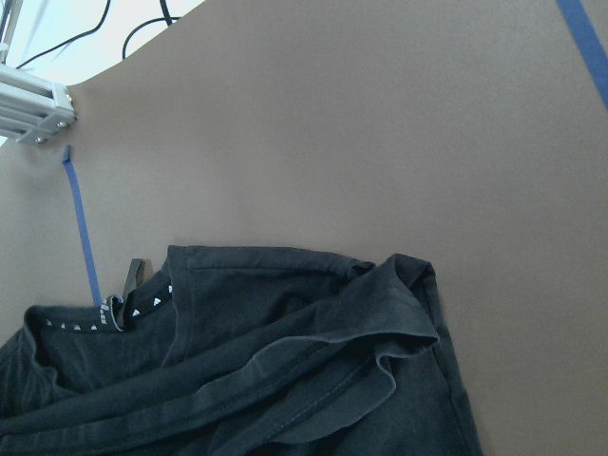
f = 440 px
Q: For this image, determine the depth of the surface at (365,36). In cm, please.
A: around 29.0 cm
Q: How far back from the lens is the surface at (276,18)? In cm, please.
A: around 32.0 cm
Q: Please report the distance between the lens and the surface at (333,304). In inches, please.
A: around 10.9 in
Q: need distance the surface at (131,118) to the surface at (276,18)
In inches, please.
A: around 6.0 in
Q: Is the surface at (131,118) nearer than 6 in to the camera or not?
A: no
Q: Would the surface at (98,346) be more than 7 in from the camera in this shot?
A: yes
